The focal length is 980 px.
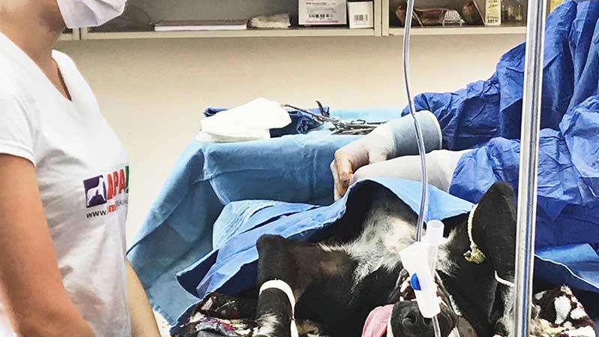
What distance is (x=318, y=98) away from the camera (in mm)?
2664

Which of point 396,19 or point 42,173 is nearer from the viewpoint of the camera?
point 42,173

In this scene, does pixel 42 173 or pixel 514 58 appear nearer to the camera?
pixel 42 173

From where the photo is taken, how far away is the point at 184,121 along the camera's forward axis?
2.70m

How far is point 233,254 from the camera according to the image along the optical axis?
47.8 inches

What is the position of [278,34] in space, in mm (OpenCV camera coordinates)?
(-54, -342, 2499)

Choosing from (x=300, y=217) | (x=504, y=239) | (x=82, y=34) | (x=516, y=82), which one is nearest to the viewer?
(x=504, y=239)

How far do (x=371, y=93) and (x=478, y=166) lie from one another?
1.49 meters

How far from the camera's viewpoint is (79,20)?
4.04ft

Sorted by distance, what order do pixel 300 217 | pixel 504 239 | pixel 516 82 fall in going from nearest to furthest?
pixel 504 239 → pixel 300 217 → pixel 516 82

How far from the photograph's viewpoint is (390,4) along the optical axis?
8.42ft

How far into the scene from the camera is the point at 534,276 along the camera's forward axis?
1099mm

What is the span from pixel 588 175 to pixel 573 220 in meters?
0.08

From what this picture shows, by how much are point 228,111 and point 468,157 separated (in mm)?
625

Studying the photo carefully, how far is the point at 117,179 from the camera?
1195 millimetres

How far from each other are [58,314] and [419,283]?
0.46 m

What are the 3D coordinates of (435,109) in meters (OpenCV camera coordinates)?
(0.23, -0.10, 1.70)

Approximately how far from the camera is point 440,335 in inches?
34.6

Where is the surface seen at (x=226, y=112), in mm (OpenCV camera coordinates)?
(-127, -97, 1712)

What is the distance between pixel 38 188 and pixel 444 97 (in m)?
0.85

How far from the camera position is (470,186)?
119cm

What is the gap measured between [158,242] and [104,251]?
1.34ft

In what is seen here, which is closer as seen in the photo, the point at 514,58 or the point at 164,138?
the point at 514,58
